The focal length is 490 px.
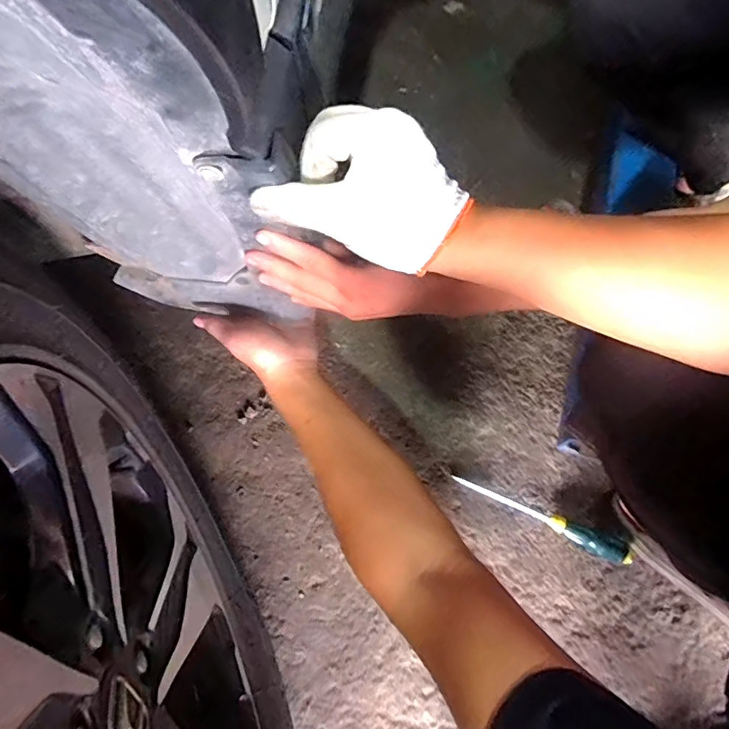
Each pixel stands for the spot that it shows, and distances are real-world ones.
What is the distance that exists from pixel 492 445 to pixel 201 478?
0.42 m

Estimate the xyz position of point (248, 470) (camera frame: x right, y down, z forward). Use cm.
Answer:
(-16.5, 15.2, 70.4)

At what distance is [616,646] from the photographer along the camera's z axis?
61.9cm

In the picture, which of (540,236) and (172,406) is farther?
(172,406)

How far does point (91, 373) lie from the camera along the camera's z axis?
0.41 meters

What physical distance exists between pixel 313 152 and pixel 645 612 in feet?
2.22

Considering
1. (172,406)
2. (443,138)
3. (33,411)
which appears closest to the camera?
(33,411)

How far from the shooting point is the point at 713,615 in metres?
0.62

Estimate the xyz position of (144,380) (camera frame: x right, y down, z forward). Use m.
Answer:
(-0.335, 0.024, 0.754)

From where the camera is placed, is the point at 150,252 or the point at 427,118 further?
the point at 427,118

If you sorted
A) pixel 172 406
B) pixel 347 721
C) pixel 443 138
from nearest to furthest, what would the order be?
pixel 347 721 → pixel 172 406 → pixel 443 138

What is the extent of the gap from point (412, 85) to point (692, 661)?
3.426 ft

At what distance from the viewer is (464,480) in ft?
2.26

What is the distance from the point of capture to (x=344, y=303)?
0.42m

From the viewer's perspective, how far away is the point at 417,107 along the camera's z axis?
3.278ft

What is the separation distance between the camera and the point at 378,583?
0.39 meters

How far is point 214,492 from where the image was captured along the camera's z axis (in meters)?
0.69

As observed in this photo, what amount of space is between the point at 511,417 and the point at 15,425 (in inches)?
23.88

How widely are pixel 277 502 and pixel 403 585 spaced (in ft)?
1.13

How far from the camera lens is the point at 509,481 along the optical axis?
2.268 feet

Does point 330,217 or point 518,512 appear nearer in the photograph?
point 330,217

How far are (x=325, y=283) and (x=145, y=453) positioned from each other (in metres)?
0.26

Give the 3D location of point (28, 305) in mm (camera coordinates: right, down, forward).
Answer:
(-223, -39, 327)
